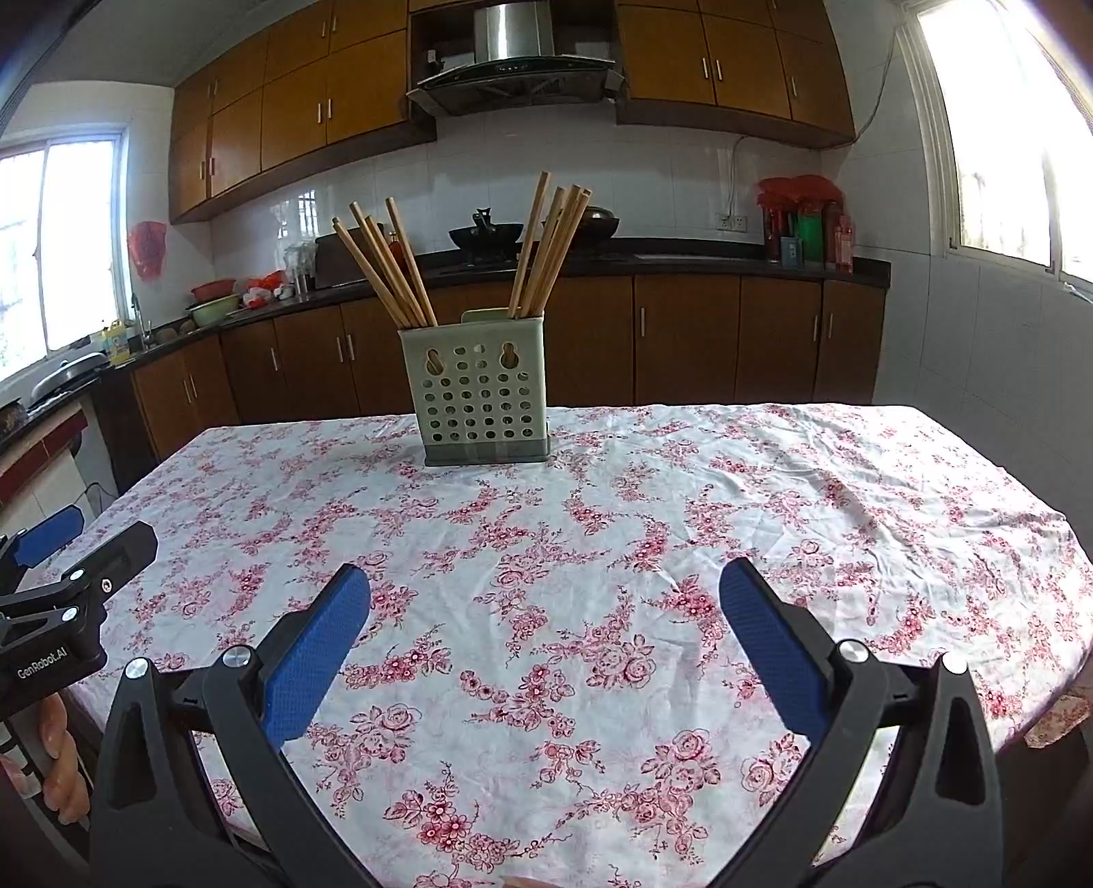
**Quick check: width of the pale perforated utensil holder?**
Around 0.127 metres across.

**Which is farther away in this picture, the pale perforated utensil holder or the chopstick @ (x=533, y=223)?**
I think the pale perforated utensil holder.

